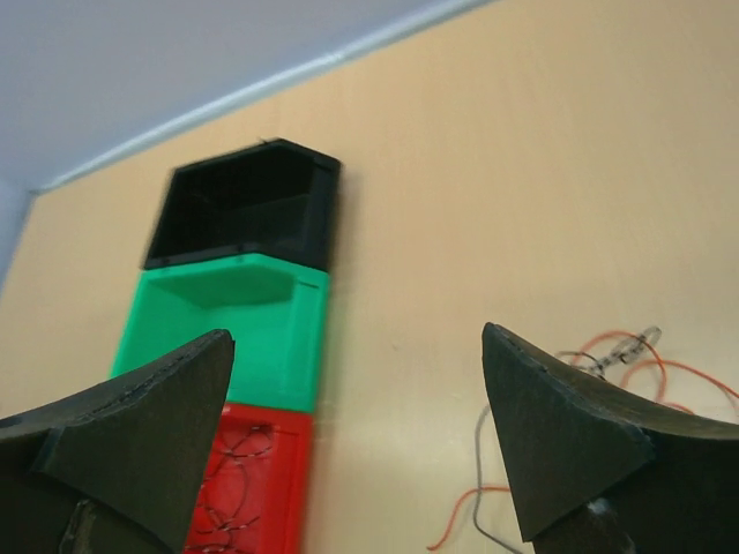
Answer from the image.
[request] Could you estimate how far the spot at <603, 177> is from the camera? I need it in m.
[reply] 0.359 m
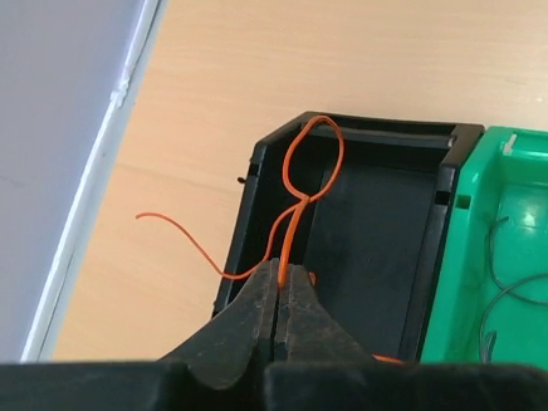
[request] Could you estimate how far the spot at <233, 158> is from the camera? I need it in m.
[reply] 0.399 m
